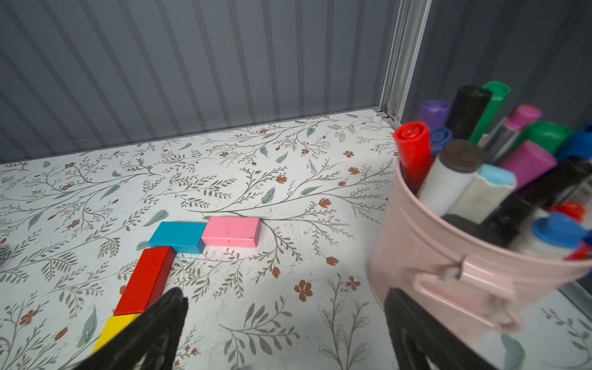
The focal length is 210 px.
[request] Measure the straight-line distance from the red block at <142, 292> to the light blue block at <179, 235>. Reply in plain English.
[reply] My estimate is 6 cm.
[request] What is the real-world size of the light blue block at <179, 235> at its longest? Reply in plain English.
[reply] around 6 cm
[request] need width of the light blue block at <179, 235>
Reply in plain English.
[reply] Close to 3 cm.
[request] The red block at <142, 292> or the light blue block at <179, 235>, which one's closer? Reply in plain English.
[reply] That would be the red block.
